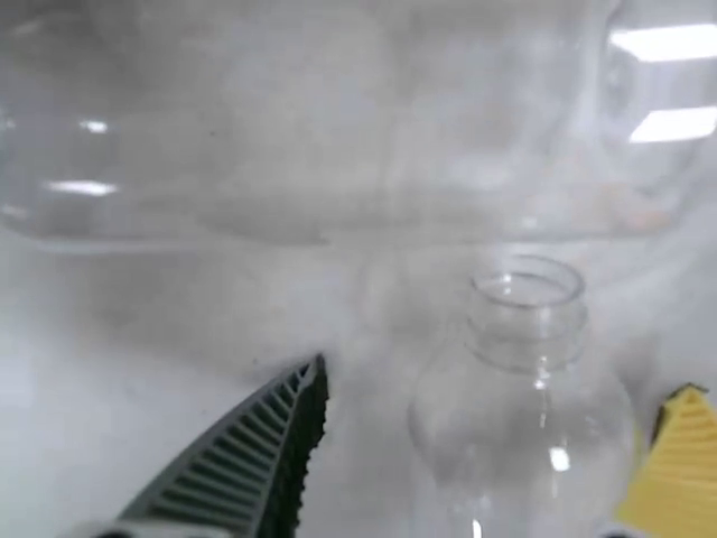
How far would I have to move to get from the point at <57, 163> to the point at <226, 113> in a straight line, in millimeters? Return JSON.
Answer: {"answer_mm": 37}
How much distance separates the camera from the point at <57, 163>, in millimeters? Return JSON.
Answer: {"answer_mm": 101}
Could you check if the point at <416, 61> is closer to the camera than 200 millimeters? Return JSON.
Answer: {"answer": true}
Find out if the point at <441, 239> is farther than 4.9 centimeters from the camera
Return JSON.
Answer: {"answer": true}
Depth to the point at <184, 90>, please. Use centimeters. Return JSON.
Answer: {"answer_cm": 9.3}
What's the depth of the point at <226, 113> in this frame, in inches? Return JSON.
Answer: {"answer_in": 3.7}
